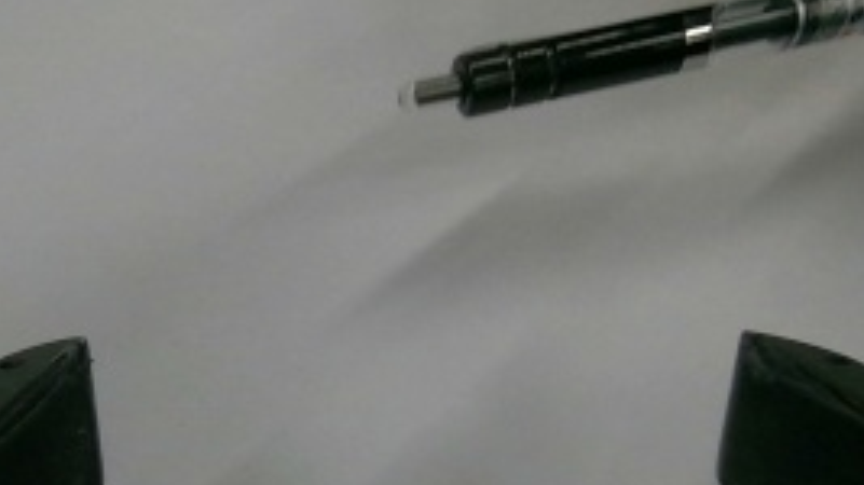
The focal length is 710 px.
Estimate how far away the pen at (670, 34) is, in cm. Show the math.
True span: about 1.0 cm
Edges: (666, 15), (677, 69)
Span in the image = sqrt((677 - 666)^2 + (69 - 15)^2) = 55 px
Distance = focal length * true span / span in the image = 710 * 1.0 / 55 = 12.9 cm
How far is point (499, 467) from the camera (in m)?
0.133
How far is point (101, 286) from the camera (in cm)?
15.6
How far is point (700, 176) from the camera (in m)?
0.175
